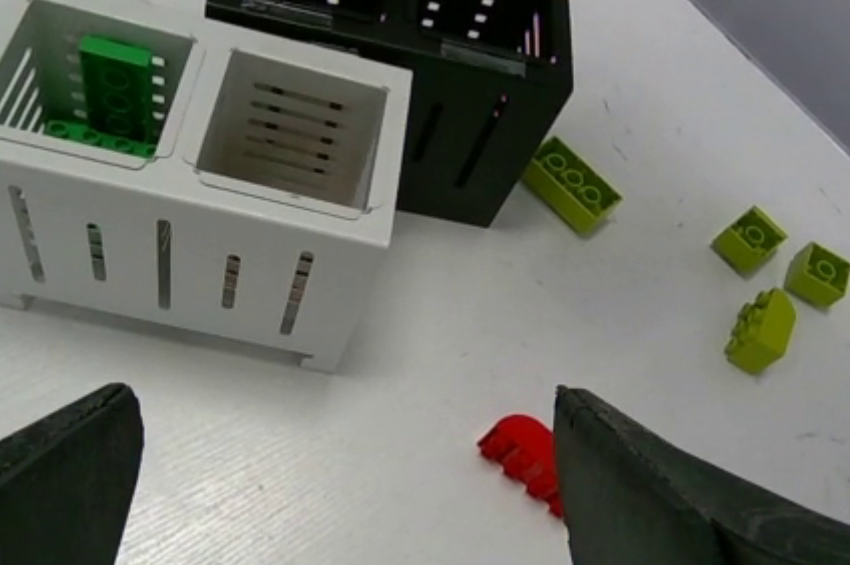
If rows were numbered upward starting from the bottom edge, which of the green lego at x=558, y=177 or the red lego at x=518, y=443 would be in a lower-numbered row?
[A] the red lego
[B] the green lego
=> A
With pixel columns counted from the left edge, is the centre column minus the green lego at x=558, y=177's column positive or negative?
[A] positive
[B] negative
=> B
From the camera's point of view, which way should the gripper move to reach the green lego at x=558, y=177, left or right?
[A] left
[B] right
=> B
